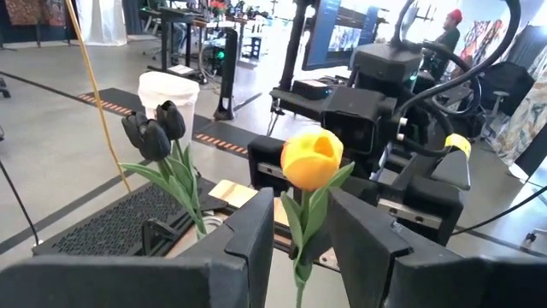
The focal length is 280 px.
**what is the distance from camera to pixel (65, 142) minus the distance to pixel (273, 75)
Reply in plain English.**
Roughly -2.79 metres.

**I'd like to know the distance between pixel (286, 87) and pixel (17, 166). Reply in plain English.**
My estimate is 2.01 metres.

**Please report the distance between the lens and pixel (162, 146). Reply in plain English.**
I'd estimate 0.30 metres.

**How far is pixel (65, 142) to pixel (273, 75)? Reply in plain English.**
It's about 3.53 metres.

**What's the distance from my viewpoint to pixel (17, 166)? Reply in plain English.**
1.90 metres or so.

